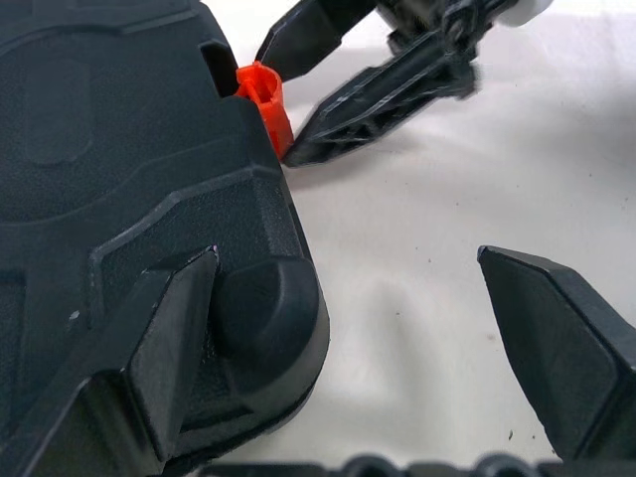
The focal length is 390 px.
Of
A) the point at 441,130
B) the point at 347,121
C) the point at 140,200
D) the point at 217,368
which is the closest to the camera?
the point at 217,368

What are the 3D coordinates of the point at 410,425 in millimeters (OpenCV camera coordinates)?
(30, 61, 127)

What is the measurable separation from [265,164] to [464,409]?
4.12 inches

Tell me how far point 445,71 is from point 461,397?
0.380 feet

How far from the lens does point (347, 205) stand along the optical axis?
0.177 meters

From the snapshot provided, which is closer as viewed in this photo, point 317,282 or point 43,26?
point 317,282

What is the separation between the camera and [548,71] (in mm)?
225

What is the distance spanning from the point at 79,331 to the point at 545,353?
0.348 ft

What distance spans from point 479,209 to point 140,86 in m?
0.149

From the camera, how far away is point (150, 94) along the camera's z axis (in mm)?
143

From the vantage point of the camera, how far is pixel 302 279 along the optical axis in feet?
0.338

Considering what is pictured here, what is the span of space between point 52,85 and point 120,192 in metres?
0.068

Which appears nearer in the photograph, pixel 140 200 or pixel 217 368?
pixel 217 368

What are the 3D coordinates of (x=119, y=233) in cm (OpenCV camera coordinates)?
(-5.7, -0.2, 11.1)

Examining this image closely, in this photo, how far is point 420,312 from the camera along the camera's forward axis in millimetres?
149

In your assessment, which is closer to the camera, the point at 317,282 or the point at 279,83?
the point at 317,282

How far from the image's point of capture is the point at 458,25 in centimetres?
13.7

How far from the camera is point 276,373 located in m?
0.092

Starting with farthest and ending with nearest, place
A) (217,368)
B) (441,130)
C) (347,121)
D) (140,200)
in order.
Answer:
(441,130) > (347,121) > (140,200) > (217,368)

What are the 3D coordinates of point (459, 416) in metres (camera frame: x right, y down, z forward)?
(0.047, 0.059, 0.129)

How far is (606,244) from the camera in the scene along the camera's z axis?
163mm

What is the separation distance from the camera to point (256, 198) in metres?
0.116
